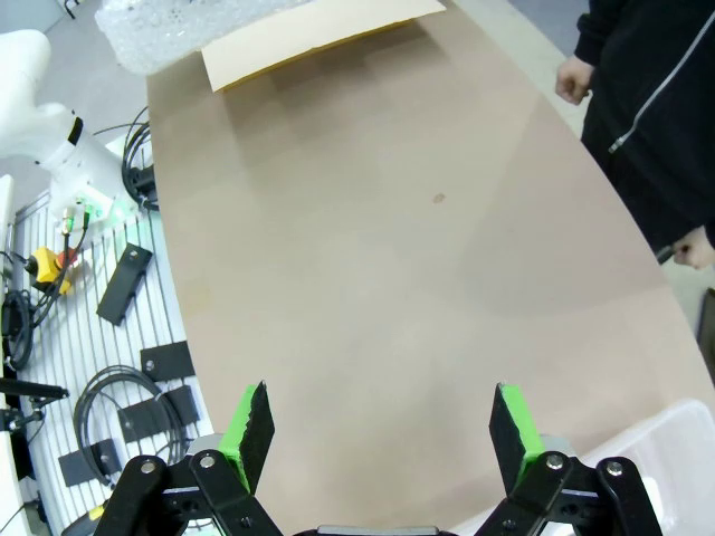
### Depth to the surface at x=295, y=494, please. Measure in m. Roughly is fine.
Roughly 0.40 metres.

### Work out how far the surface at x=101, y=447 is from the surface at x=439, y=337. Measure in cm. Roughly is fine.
About 60 centimetres, straight-line.

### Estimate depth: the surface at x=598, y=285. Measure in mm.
435 millimetres.

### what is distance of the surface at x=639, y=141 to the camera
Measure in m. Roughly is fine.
0.48 metres, roughly.

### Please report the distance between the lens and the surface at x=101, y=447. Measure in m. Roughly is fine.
About 0.56 metres from the camera.

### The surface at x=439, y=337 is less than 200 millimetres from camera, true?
No.

